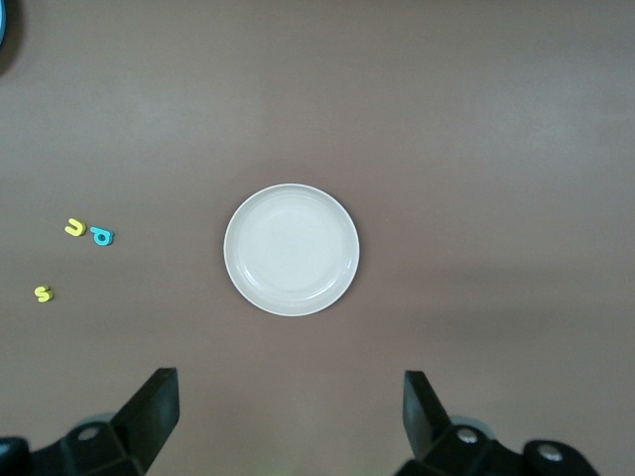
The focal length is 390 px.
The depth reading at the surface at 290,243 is 58cm.
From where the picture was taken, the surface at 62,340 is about 62cm away.
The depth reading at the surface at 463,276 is 59cm.
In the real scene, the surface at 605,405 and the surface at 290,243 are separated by 57cm, point to point.
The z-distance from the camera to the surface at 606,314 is 59cm.
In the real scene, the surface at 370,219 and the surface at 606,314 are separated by 40cm, point to point.
